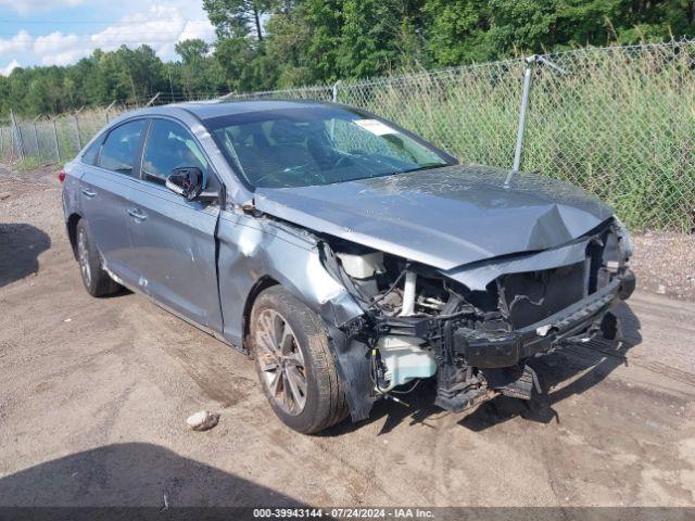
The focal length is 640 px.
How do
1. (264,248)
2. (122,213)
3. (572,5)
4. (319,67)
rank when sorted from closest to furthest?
(264,248), (122,213), (572,5), (319,67)

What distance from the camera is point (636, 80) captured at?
289 inches

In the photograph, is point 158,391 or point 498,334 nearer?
point 498,334

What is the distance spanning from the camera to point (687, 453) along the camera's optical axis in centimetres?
322

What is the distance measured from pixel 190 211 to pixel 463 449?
2194 mm

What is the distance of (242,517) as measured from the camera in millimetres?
2900

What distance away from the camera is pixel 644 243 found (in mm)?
6664

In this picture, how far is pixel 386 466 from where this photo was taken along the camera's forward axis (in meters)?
3.20

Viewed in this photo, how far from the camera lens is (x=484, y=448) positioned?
3.31 metres

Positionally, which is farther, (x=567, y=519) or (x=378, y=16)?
(x=378, y=16)

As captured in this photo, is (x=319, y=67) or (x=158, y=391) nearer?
(x=158, y=391)

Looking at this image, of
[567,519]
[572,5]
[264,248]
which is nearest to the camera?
[567,519]

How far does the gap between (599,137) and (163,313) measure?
529 centimetres

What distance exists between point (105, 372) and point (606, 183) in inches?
229

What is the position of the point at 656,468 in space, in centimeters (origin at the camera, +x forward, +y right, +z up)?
(310, 150, -101)

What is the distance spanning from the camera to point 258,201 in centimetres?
361

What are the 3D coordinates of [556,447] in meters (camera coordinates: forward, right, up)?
(3.30, 1.08, -0.97)

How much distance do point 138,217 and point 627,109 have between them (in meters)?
5.56

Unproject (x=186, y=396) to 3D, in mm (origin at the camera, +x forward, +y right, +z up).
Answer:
(4062, -1027, -868)

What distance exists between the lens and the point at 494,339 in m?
2.86

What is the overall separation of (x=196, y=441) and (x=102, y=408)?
0.81m

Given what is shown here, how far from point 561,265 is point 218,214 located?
198 cm

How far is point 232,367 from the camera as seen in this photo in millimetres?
4434
